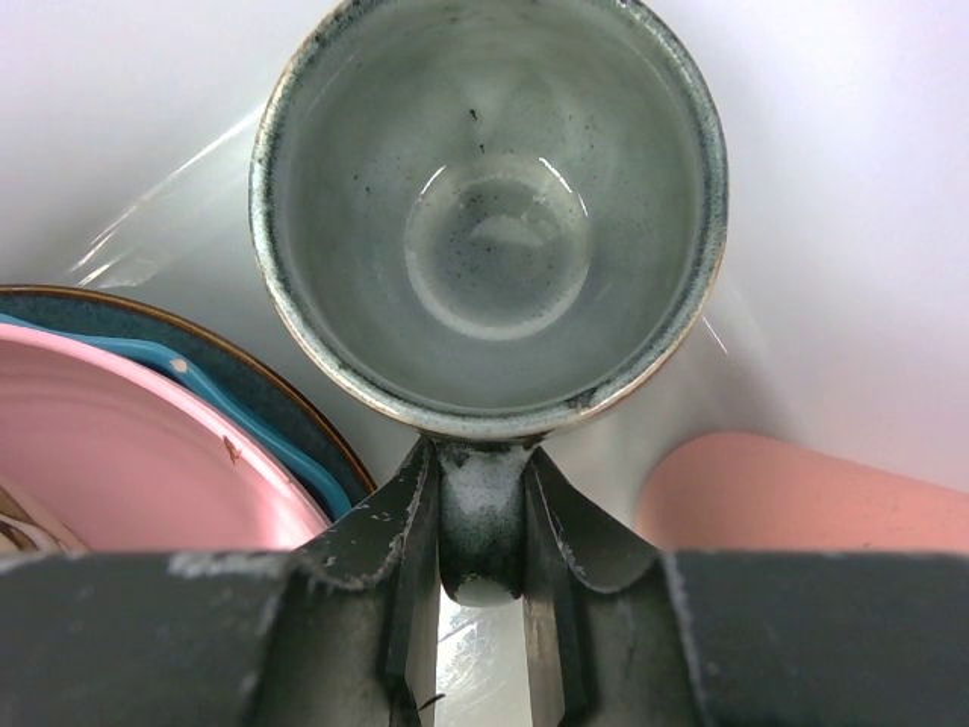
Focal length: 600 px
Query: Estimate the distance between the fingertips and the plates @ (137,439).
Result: 9.0 centimeters
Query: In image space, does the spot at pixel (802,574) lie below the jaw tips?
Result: yes
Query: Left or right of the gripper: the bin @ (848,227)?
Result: right
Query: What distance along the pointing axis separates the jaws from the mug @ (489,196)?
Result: 3.8 centimeters
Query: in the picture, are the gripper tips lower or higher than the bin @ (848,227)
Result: lower
